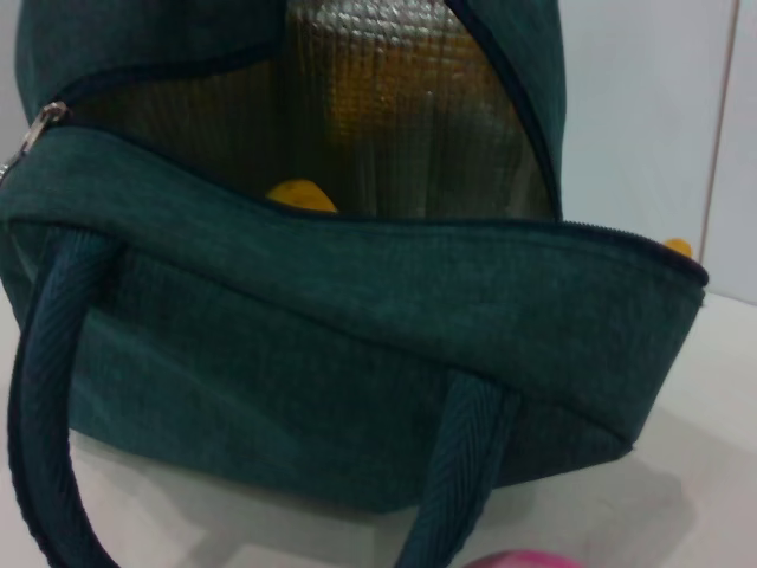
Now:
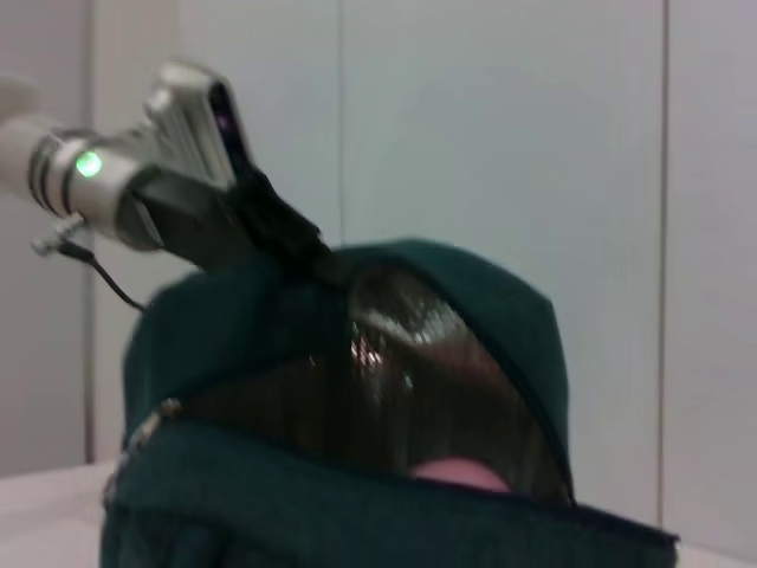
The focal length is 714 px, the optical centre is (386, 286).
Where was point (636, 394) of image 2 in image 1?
[683, 116]
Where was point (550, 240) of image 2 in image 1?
out of view
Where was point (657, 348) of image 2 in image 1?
[715, 56]
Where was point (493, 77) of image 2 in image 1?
out of view
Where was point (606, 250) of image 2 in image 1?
out of view
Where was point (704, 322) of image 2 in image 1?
out of view
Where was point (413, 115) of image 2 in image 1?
out of view
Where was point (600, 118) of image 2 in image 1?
out of view
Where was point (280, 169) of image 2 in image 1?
out of view
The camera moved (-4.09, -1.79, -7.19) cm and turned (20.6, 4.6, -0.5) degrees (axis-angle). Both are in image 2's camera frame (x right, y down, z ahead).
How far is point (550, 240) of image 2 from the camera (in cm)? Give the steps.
Same point in image 1: out of view, so can't triangulate
Estimated depth ≈ 57.2 cm
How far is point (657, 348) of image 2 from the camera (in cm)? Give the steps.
Same point in image 1: (715, 56)
Lens distortion: small
Corrected for the turn = (715, 56) rotated by (-20.6, -4.6, 0.5) degrees = (635, 326)
Parallax in x = 635 - 657 = -22 px
Pixels from centre = 635 - 386 = 249 px
Depth = (focal length * move right - pixels from centre * move ahead) / parallax = (714 * (-4.09) - 249 * (-7.19)) / (-22) = (-2920.26 - (-1790.31)) / (-22) = -1129.95 / (-22) = 51.4 cm
